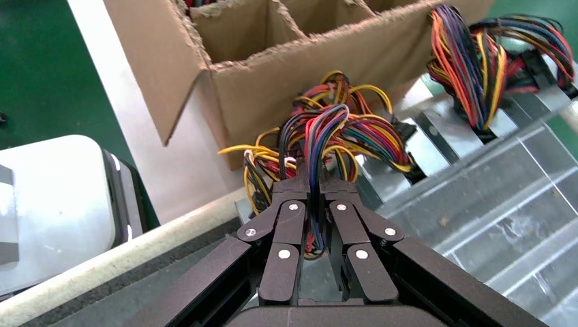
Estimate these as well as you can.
Prompt: which is deeper pixel <548, 209> or pixel <275, 55>
Response: Pixel <548, 209>

Prompt: which is deeper pixel <477, 196> or pixel <278, 255>
Response: Pixel <477, 196>

Prompt: What distance separates pixel <477, 196> from pixel <548, 209>?
Response: 117 mm

Prompt: Pixel <425, 172> closer than 400 mm to the lens? Yes or no?
Response: Yes

Prompt: distance from camera to pixel <397, 187>?
Response: 277 mm

Prompt: Checking: how far is pixel <327, 61> from pixel <275, 55>?
Response: 66 mm

Prompt: Length of the straight line joining pixel <425, 172> and pixel <397, 187>?
Response: 39 mm

Prompt: I need to know: is pixel <327, 61> over 490 mm from the camera? Yes or no?
Response: No

